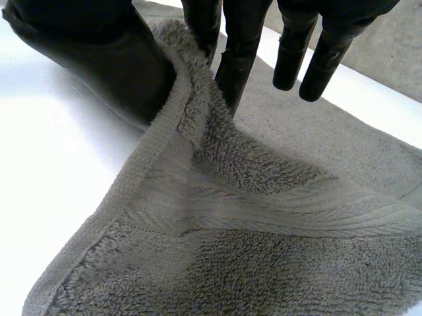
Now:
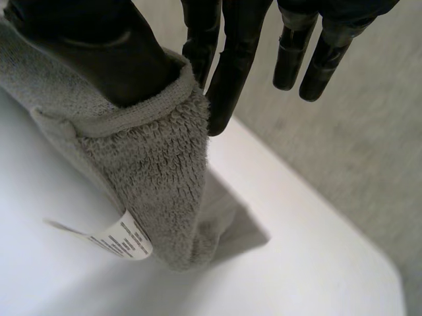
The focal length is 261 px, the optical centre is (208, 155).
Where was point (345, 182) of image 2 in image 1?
out of view
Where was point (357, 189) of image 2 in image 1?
out of view
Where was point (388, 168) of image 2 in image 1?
out of view
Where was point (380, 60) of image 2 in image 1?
out of view
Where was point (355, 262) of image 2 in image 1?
out of view
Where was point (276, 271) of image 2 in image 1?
out of view
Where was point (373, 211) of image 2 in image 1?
out of view
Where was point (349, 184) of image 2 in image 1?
out of view
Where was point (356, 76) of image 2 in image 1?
out of view
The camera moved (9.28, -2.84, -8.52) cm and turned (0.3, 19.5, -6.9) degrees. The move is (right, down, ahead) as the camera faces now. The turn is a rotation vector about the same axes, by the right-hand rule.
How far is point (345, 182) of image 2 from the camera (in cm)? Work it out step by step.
Same point in image 1: out of view, so can't triangulate
Depth by eye ≈ 64.0 cm
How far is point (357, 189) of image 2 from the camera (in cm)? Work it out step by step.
Same point in image 1: out of view, so can't triangulate
Depth by eye ≈ 62.9 cm
